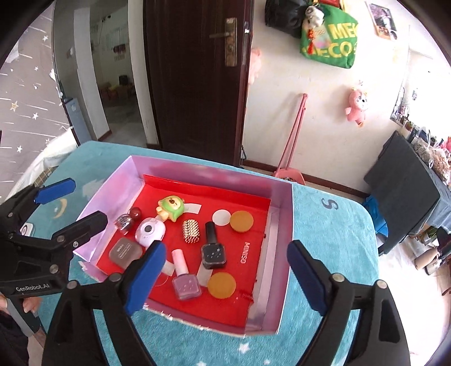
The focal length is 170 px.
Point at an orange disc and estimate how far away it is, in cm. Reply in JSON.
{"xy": [241, 220], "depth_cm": 26.5}
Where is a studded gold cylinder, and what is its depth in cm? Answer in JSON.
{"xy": [191, 233], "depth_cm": 24.7}
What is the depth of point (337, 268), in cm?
22.7
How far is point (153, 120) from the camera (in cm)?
130.6
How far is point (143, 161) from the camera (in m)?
0.302
